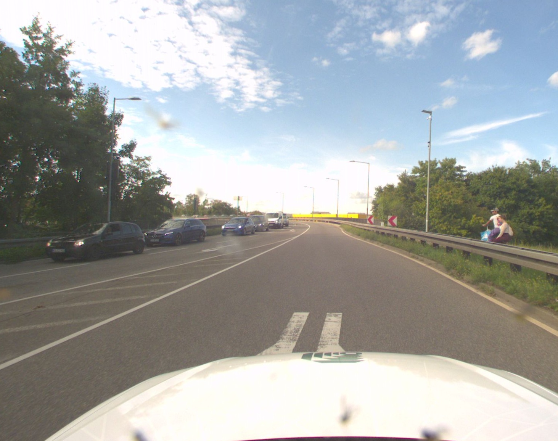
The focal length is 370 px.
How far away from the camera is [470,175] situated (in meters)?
45.2

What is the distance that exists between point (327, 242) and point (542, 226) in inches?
1168

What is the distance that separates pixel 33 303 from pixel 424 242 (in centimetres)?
1193

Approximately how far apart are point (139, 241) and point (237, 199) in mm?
23923

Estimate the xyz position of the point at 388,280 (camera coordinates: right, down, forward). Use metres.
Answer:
(2.54, 1.35, 8.20)

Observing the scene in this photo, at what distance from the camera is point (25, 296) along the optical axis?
807cm

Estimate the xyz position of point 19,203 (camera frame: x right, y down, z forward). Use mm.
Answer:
(-12103, -850, 19389)

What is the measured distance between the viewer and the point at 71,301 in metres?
7.28

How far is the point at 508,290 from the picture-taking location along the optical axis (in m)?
6.10

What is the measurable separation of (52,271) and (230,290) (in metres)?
6.84

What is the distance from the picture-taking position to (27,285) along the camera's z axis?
366 inches

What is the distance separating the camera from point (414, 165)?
47880mm

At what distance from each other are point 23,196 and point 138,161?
1203 cm

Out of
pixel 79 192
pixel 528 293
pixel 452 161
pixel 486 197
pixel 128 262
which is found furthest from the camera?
pixel 452 161

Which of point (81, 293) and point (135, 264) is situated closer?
point (81, 293)

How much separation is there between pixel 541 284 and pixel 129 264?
37.6 feet

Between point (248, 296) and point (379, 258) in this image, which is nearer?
point (248, 296)

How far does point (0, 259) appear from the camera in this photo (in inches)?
578

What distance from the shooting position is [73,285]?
8.93 metres

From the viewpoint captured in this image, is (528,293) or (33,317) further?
(33,317)

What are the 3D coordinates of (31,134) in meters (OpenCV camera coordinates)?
(-11.39, -3.99, 18.97)

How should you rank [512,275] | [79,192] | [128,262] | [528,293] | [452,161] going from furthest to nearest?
[452,161] → [79,192] → [128,262] → [512,275] → [528,293]

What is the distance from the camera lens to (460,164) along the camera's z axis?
44448 mm
